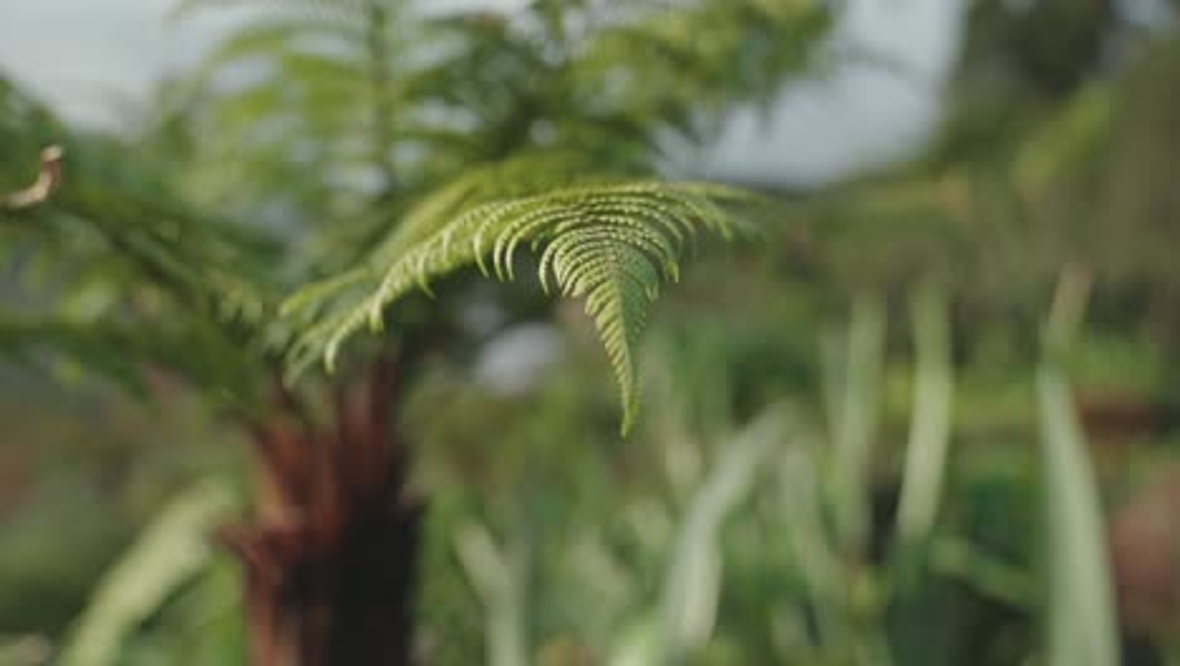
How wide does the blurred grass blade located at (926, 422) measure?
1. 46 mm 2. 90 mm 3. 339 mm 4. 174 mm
1. 46 mm

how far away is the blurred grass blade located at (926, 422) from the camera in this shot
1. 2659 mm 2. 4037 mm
1. 2659 mm

